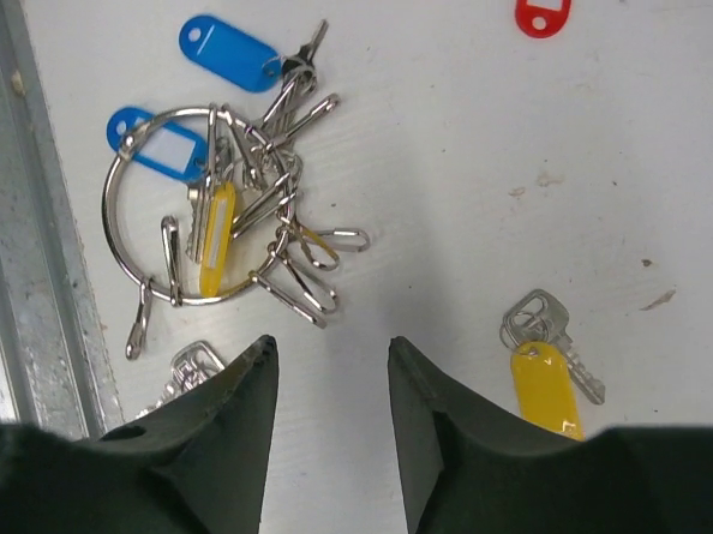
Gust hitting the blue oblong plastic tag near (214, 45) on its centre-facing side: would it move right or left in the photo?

Left.

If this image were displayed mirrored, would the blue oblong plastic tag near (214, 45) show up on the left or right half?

Right.

